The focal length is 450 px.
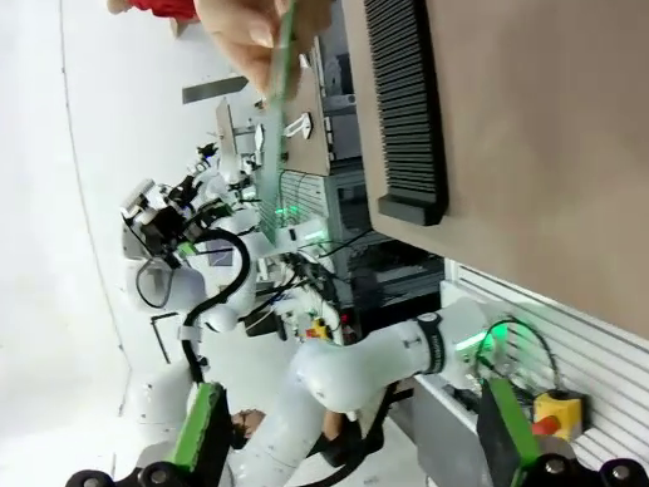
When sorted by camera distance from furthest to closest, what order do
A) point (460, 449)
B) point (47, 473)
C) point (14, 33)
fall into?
point (14, 33)
point (47, 473)
point (460, 449)

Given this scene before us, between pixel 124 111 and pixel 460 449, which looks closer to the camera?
pixel 460 449

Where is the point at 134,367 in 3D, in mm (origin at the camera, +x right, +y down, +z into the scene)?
(-2397, 1532, 5195)

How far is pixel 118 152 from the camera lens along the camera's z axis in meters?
4.662

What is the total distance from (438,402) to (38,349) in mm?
5255

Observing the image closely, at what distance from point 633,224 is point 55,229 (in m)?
5.373

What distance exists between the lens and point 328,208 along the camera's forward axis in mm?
1917

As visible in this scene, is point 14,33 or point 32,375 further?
point 32,375

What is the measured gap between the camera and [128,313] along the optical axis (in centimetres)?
506.5

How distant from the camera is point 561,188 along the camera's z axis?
0.458 meters

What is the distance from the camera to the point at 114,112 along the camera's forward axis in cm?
454.7

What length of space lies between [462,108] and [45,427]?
5034mm

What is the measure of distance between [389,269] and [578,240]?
197.0 cm

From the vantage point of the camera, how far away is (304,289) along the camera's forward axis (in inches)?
97.23

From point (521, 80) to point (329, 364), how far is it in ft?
1.844

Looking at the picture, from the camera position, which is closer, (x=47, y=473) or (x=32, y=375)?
(x=47, y=473)

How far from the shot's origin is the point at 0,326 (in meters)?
4.340

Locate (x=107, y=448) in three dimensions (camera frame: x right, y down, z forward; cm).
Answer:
(-208.7, 192.5, 364.2)

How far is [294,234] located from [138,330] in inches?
157.86

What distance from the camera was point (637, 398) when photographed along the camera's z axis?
53.0 centimetres

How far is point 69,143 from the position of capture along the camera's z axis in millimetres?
4412

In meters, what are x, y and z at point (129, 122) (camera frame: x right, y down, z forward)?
(-2.184, -1.371, 4.633)

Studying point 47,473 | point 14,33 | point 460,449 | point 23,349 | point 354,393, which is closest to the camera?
point 354,393
